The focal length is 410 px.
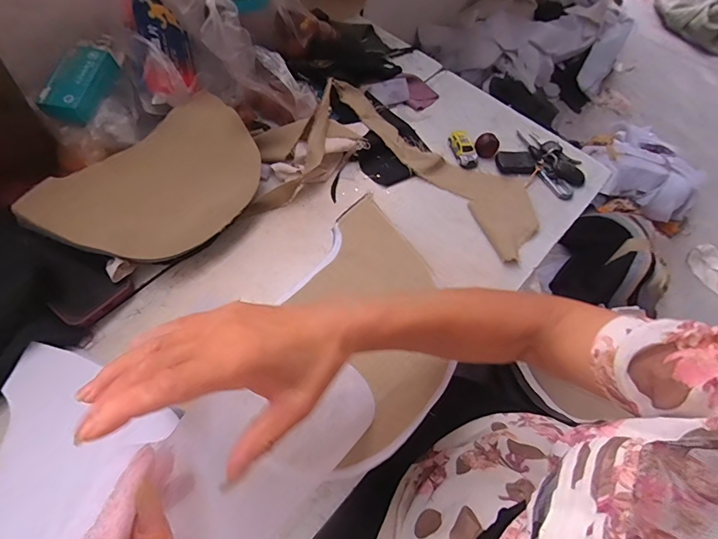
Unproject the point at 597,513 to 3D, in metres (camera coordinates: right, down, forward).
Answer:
(0.140, 0.143, 0.238)

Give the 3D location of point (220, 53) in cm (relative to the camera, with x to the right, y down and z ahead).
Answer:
(-16.8, -26.2, 49.4)

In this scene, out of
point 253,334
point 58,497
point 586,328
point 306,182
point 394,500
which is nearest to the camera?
point 253,334

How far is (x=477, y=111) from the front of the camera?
67.2 centimetres

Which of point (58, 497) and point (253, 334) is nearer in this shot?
point (253, 334)

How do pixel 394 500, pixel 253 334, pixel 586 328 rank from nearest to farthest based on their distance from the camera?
1. pixel 253 334
2. pixel 586 328
3. pixel 394 500

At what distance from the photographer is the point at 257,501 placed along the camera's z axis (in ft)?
1.326

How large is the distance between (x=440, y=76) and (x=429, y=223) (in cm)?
30.5

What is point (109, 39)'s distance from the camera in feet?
1.809

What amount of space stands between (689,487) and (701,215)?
1.211 metres

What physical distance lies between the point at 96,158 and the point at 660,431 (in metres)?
0.647

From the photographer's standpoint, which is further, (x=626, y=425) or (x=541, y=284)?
(x=541, y=284)

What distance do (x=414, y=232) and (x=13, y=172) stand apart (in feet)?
1.728

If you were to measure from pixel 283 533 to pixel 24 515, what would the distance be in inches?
9.21

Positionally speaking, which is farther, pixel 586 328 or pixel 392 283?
pixel 392 283

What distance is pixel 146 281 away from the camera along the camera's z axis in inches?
19.87

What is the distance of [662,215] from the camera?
104.5 cm

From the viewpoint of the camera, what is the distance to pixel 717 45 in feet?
4.907

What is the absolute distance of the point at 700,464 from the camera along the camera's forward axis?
0.211 meters

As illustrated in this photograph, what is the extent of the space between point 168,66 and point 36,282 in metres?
0.314

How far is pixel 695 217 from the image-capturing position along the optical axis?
110.2cm

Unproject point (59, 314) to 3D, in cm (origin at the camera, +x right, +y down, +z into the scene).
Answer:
(-33.4, 5.0, 45.7)

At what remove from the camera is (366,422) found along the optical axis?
36.2cm
